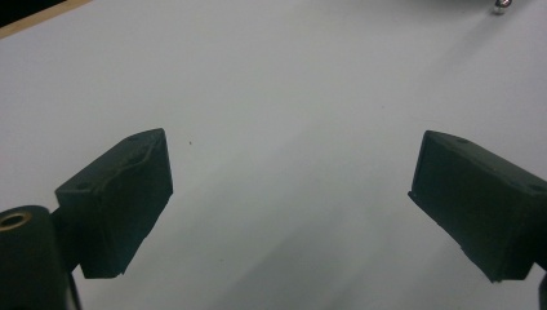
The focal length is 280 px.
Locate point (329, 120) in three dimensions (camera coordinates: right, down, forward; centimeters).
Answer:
(3.5, -2.1, 17.4)

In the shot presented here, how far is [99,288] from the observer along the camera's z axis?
0.128 m

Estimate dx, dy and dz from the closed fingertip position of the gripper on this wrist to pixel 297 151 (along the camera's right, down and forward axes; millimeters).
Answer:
(9, 3, 55)

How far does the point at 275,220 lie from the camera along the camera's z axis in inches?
5.47

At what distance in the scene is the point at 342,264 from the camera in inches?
4.83

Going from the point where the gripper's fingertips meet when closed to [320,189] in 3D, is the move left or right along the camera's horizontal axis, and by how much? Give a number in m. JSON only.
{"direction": "right", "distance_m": 0.020}

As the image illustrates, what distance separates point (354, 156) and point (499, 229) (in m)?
0.092

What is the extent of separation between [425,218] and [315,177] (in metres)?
0.056

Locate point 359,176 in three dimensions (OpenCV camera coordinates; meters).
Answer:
(0.045, 0.011, 0.148)

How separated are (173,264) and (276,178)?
0.066m

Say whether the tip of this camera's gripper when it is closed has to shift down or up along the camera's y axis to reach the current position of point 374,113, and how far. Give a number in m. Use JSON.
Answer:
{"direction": "up", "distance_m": 0.022}

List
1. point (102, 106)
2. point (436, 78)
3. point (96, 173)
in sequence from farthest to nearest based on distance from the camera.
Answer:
point (102, 106) → point (436, 78) → point (96, 173)

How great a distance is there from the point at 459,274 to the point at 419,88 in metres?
0.115

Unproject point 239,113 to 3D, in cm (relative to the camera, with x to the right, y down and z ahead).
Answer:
(-2.3, -2.8, 18.8)

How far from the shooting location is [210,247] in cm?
13.4

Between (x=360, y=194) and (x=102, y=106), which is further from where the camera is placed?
(x=102, y=106)

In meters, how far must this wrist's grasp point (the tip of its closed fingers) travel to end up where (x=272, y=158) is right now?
0.055

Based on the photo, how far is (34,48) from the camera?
11.11 inches

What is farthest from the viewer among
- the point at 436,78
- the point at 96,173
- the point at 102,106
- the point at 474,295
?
the point at 102,106

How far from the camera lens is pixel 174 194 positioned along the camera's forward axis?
0.509 feet

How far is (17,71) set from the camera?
0.258m

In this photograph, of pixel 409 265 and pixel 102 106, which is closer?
pixel 409 265

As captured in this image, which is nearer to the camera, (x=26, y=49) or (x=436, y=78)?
(x=436, y=78)

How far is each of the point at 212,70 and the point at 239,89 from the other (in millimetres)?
36

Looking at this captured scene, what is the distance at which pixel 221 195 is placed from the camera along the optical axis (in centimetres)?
15.1

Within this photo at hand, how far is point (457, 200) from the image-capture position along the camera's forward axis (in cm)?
7.8

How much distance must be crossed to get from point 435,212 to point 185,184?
0.123 metres
